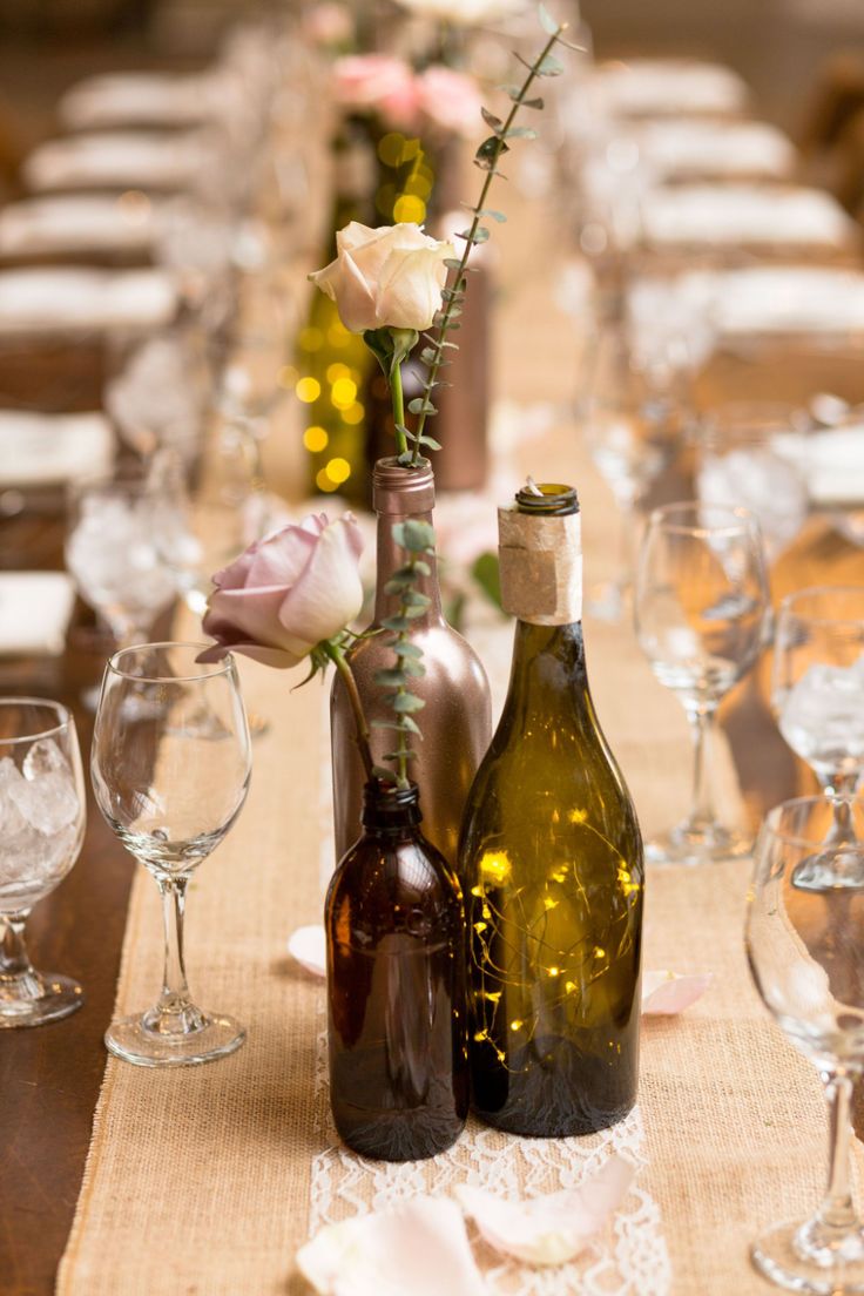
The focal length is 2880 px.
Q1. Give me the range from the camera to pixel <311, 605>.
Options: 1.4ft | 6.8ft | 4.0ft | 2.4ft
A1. 4.0ft

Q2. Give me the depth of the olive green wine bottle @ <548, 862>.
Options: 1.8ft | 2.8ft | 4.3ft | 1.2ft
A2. 4.3ft

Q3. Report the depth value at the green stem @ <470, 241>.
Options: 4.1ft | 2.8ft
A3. 4.1ft

